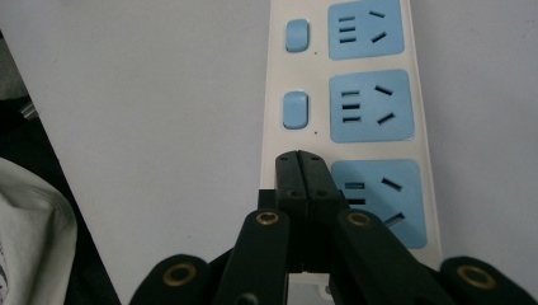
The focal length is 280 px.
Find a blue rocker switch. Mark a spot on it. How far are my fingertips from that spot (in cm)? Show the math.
Where the fingertips would meet: at (290, 168), depth ≈ 11.2 cm
Blue rocker switch: at (296, 98), depth ≈ 12.9 cm
Ahead = object depth − fingertip depth = 12.9 − 11.2 = 1.7 cm
Right of the fingertips ≈ 0.4 cm
Down from the fingertips ≈ -3.2 cm
Straight-line distance = √(ahead² + right² + down²) = √(1.7² + 0.4² + (-3.2)²) = 3.6 cm
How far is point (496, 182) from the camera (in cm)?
12.6
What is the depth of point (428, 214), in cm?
10.3
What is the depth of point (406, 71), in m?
0.12
